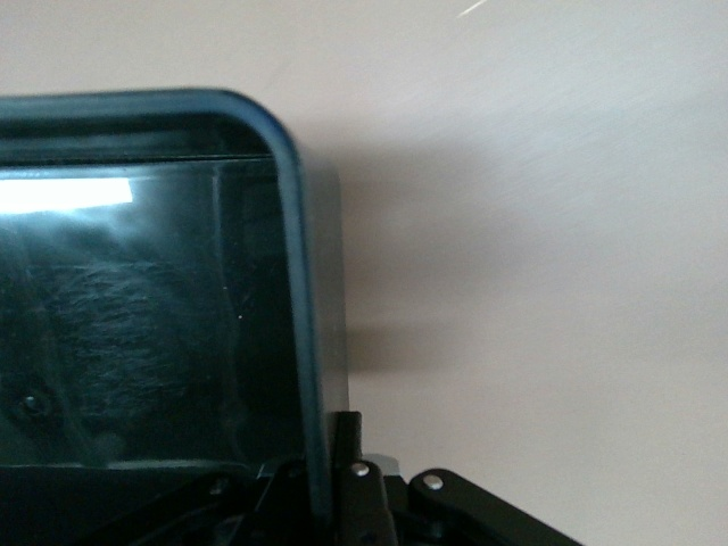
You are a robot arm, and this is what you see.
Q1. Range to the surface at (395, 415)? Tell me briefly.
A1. About 26 centimetres from the camera.

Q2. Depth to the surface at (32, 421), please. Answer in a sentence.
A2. Its depth is about 20 centimetres.

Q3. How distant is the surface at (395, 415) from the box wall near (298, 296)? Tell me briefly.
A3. Around 20 centimetres.

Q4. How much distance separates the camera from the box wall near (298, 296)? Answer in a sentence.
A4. Its depth is about 8 centimetres.

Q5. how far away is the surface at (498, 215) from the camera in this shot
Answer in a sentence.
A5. I'd estimate 22 centimetres.

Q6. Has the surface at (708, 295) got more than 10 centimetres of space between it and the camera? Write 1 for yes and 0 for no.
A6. 1

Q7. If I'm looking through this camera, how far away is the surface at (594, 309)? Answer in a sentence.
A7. I'd say 22 centimetres.

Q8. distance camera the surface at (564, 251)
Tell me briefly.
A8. Depth: 22 centimetres.

